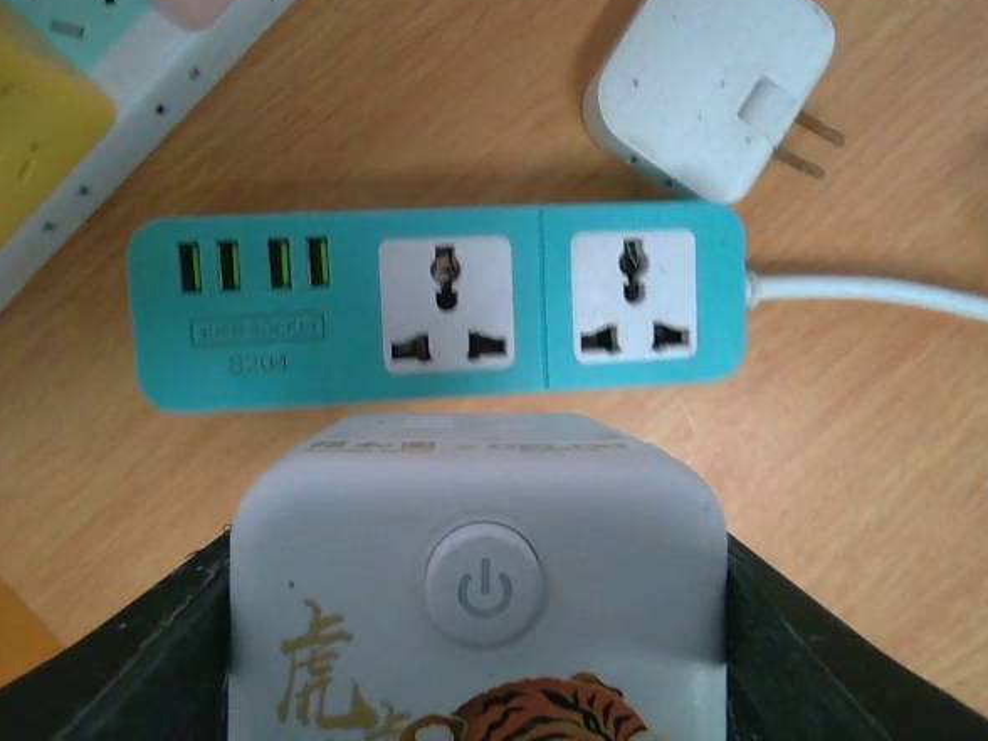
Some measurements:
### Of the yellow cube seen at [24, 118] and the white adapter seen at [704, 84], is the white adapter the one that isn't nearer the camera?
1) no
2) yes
2

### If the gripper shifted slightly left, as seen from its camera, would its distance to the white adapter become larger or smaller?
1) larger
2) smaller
1

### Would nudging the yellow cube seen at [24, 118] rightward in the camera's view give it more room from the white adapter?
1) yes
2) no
2

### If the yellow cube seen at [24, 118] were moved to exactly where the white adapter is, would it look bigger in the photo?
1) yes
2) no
2

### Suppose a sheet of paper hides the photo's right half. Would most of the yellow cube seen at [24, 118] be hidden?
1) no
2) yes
1

